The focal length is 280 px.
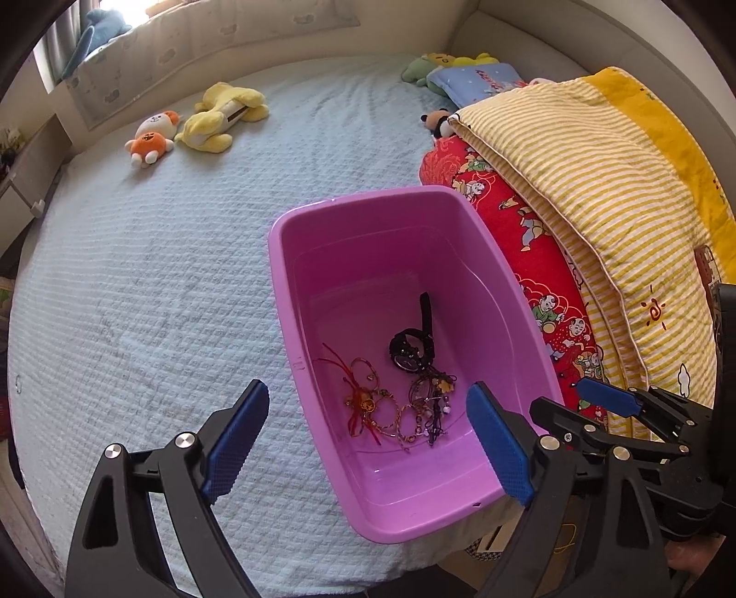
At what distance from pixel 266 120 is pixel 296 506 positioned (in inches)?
34.80

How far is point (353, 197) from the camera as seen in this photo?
12.31 inches

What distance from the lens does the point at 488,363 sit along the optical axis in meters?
0.37

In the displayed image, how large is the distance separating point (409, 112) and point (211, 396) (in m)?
0.87

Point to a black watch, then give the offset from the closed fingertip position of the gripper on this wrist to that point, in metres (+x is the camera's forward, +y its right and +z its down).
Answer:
(410, 350), offset (0.261, 0.058, 0.024)

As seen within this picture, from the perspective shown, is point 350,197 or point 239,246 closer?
point 350,197

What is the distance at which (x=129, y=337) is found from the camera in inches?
15.17

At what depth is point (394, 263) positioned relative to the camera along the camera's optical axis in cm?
45.2

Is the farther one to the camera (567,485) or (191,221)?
(191,221)

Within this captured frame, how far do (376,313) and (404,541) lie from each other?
13.33 inches

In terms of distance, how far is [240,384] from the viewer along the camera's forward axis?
39.4cm

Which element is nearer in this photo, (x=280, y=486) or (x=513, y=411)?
(x=513, y=411)

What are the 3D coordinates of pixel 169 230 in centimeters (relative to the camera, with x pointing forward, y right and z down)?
(47.1, -42.2, -16.4)

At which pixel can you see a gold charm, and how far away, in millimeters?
(364, 405), 398 millimeters

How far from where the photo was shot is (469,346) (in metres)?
0.40

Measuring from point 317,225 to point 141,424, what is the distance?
1.455 feet

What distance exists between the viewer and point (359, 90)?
0.71m

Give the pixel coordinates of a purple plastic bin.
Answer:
(295,295)

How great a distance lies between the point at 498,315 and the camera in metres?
0.33

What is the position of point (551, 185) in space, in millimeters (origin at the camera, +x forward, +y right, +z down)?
(251, 209, -140)
